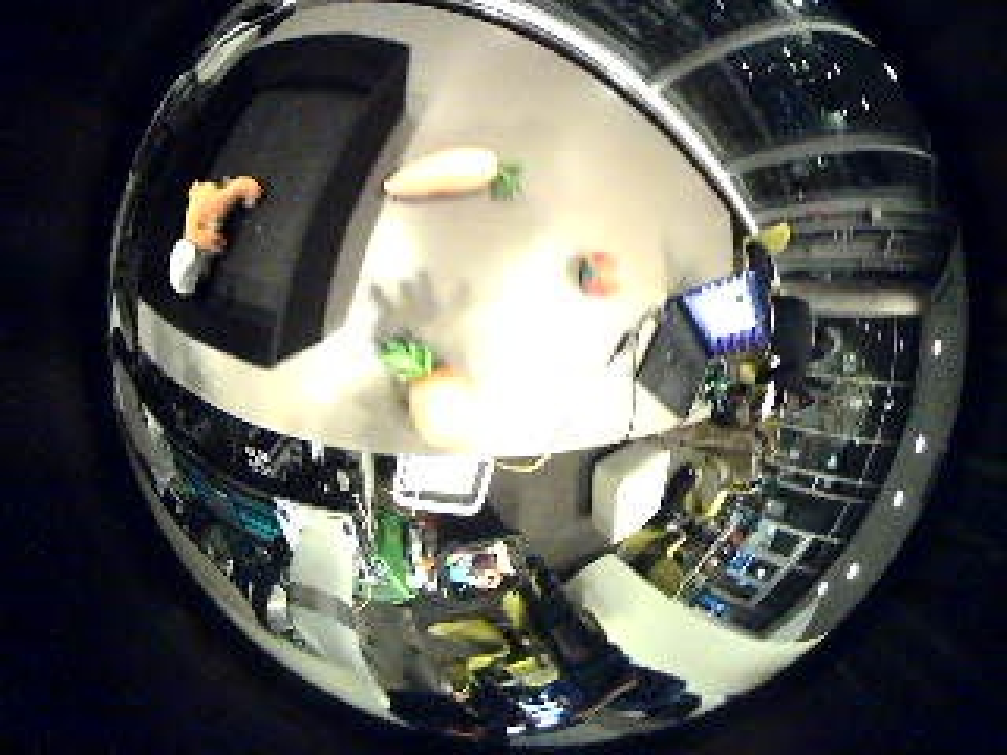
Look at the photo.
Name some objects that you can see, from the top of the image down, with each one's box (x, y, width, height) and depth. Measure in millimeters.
1. orange carrot: [384, 148, 135, 50], 283 mm
2. white chair: [592, 440, 78, 104], 1095 mm

